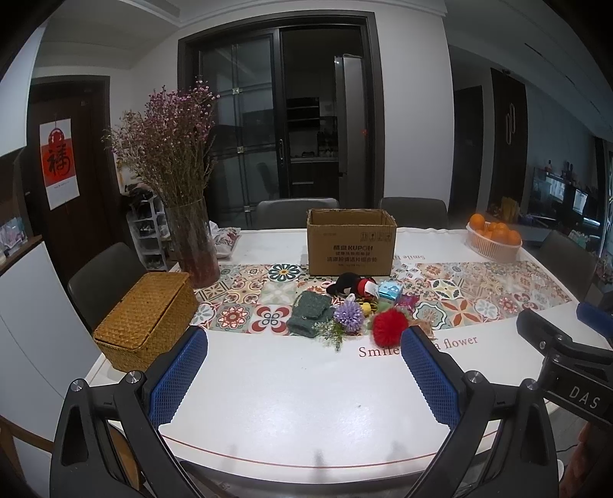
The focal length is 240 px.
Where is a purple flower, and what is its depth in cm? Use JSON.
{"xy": [349, 315], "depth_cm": 44.1}
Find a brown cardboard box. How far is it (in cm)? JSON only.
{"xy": [356, 241], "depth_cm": 58.6}
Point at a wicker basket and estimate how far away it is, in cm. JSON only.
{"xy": [145, 324], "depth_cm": 36.4}
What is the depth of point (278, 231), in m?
0.956
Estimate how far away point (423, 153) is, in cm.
146.6
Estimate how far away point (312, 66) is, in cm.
271.4
